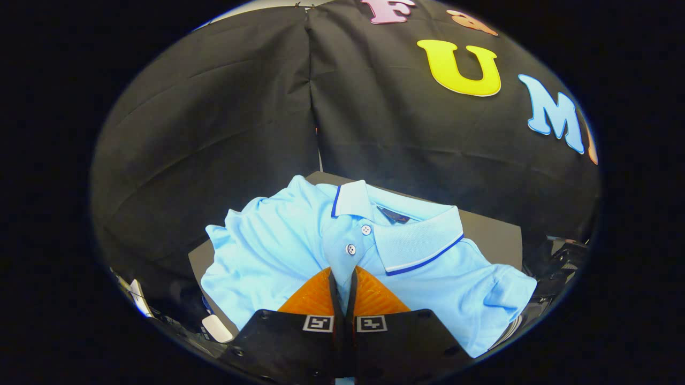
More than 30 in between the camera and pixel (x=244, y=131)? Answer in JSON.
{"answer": false}
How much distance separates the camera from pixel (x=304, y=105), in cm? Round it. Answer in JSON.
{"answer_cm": 61}
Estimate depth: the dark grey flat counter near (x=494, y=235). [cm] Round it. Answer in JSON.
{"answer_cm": 18}
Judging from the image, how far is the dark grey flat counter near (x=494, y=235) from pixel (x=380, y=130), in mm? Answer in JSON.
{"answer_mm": 606}
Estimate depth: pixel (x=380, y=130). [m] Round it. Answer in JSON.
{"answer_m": 0.65}
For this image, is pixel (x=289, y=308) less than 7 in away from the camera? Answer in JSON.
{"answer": true}
